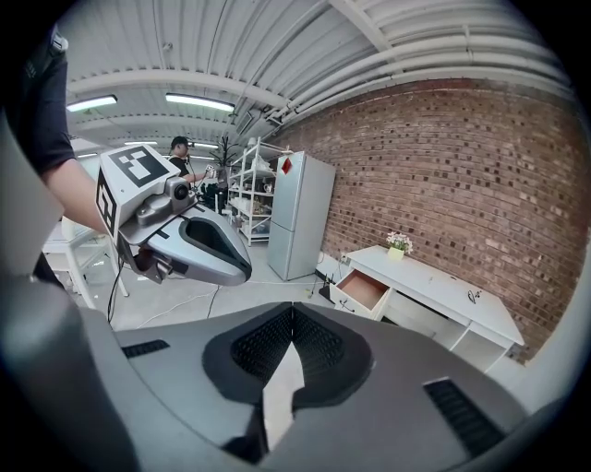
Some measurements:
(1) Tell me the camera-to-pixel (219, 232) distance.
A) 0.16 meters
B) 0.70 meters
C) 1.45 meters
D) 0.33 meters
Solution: A
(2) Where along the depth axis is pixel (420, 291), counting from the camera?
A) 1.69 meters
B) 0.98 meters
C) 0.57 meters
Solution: C
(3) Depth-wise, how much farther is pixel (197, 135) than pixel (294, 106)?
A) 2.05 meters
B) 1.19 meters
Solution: A
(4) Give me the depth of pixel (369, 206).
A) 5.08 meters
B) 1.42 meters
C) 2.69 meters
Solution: B
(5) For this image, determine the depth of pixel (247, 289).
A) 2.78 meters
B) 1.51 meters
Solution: B
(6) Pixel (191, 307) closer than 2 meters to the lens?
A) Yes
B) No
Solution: A
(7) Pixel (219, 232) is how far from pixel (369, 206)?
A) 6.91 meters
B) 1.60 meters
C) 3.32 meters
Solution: B
